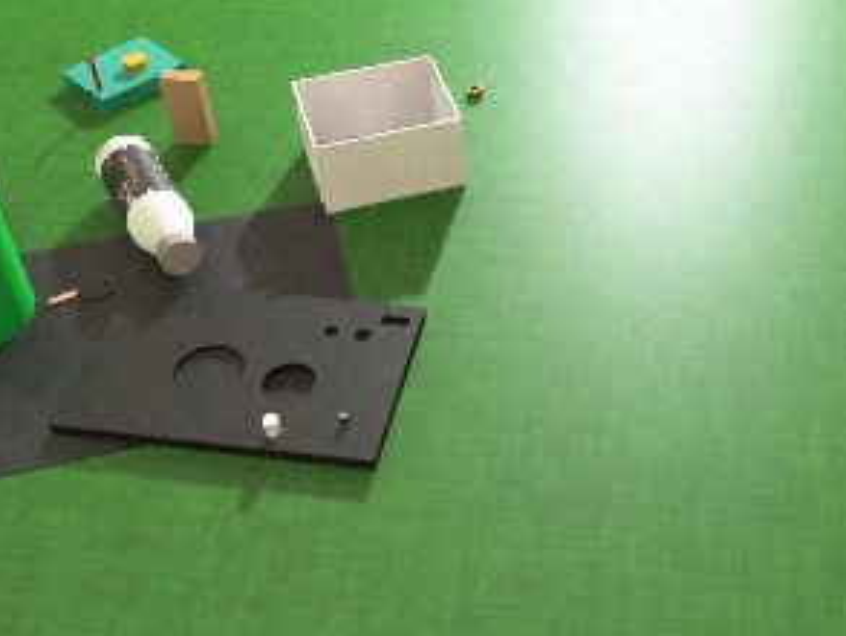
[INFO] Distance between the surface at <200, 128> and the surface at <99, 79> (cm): 12.0
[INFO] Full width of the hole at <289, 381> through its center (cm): 3.6
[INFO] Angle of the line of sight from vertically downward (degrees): 48
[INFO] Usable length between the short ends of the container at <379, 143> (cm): 11.3
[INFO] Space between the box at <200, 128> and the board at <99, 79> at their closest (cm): 7.3
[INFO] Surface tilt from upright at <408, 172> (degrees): 0
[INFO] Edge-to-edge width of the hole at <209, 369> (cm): 4.8
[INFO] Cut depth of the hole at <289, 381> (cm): 0.8
